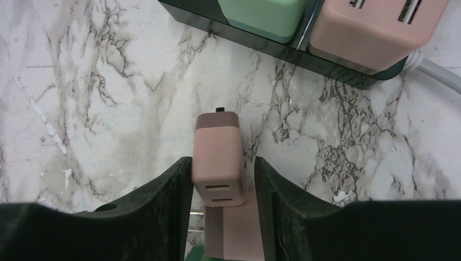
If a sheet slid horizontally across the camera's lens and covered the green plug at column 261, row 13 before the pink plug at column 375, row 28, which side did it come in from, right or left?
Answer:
left
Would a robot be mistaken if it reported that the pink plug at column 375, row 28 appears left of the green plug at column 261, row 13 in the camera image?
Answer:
yes
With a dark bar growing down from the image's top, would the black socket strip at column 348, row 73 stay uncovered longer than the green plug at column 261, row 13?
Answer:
yes
